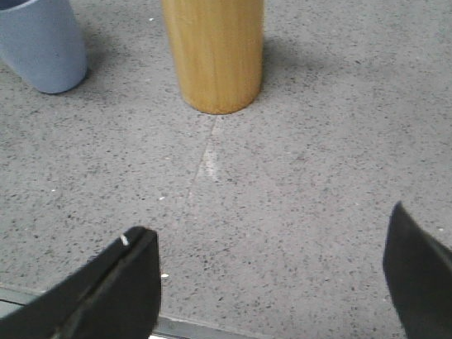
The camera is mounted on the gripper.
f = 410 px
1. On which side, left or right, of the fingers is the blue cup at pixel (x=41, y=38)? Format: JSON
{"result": "left"}
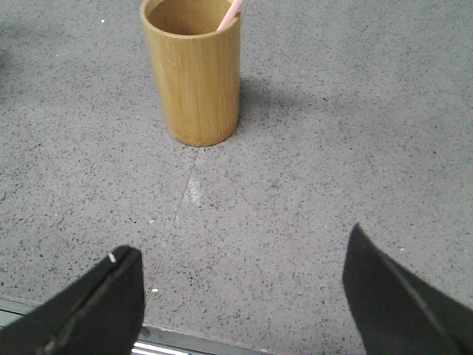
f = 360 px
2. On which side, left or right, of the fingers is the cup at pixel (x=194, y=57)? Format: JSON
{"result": "left"}
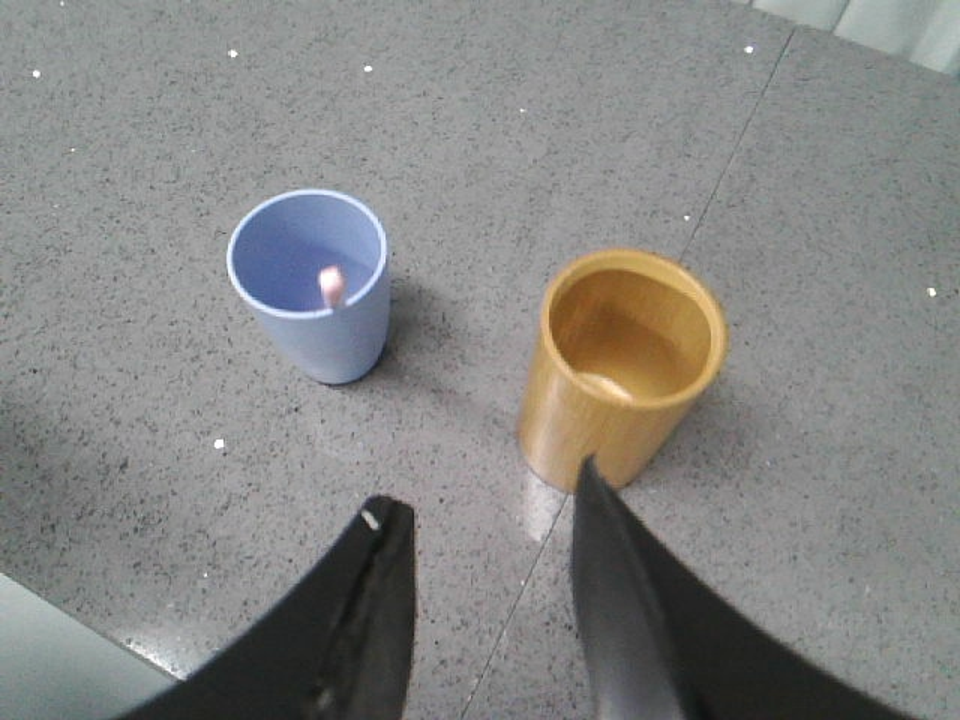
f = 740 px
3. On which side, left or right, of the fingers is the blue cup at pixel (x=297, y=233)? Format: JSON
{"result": "left"}
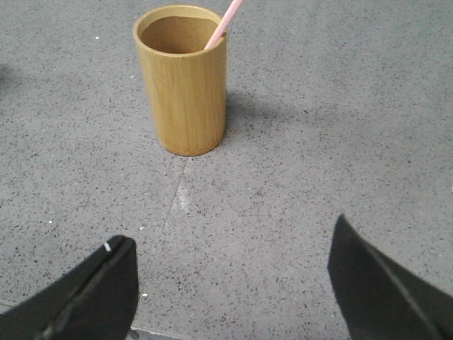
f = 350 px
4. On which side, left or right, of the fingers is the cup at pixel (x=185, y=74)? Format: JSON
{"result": "left"}
